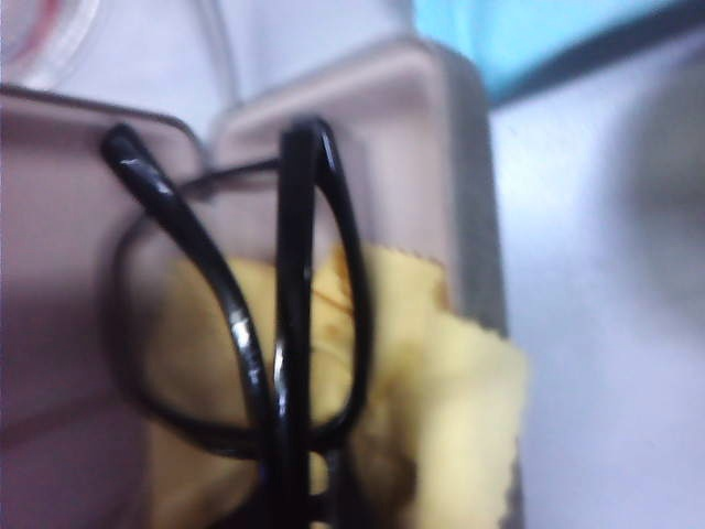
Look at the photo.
- the spot at [586, 427] to the spot at [562, 182] dist (centimeters): 5.8
- the spot at [671, 39] camera distance (centimeters): 11.4
- the spot at [549, 354] range from camera (centimeters): 12.0
- depth reading for the spot at [687, 328] (centimeters): 11.6
- the spot at [586, 427] depth (from camera) (centimeters): 12.0
- the spot at [328, 41] to the spot at [549, 354] dist (centimeters): 9.2
- the spot at [687, 328] ↔ the spot at [671, 39] distance (centimeters): 6.6
